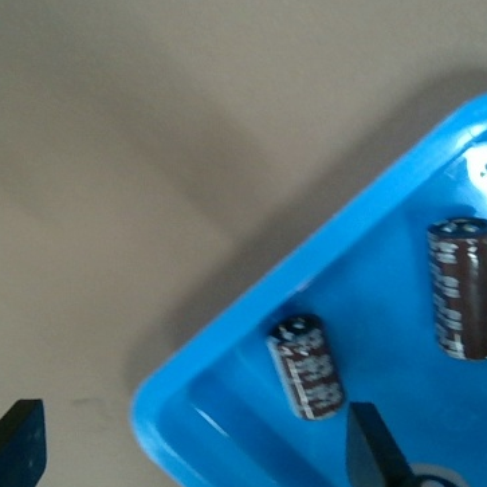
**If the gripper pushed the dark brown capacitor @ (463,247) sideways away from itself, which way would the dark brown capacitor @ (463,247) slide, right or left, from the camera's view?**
Right.

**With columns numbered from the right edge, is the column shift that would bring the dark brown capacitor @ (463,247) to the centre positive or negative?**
Positive.

